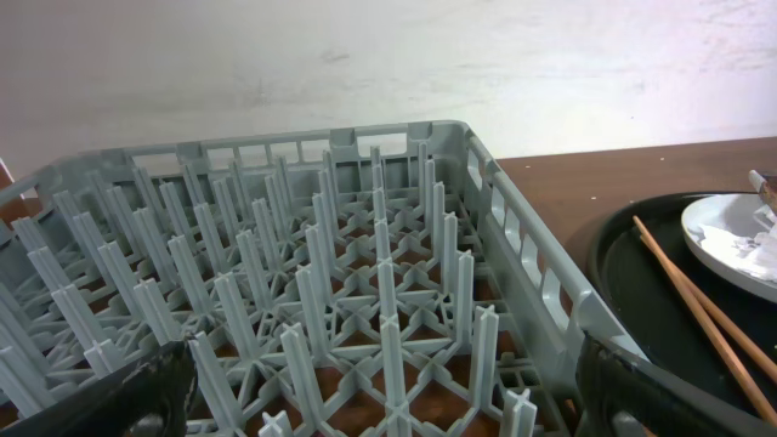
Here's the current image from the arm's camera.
I need to center on the dishwasher rack @ (363, 279). Shift left or right? Tell me briefly. Left, I think.
Suppose you drive the end effector forward by 10cm. Would you still come up short of the dishwasher rack @ (363, 279)? Yes.
Does the chopsticks @ (702, 302) appear on the right-hand side relative to the gripper? Yes.
